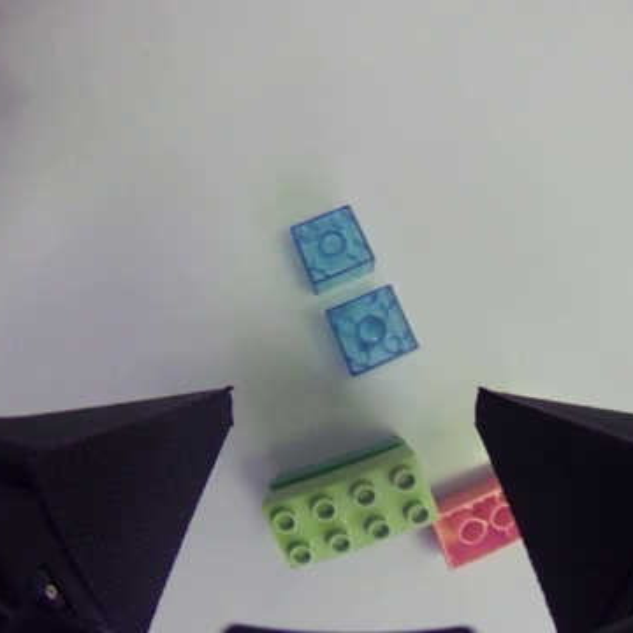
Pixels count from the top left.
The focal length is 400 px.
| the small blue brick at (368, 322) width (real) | 3 cm |
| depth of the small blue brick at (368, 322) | 17 cm |
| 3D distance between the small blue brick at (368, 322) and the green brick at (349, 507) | 8 cm |
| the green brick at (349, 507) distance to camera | 14 cm |
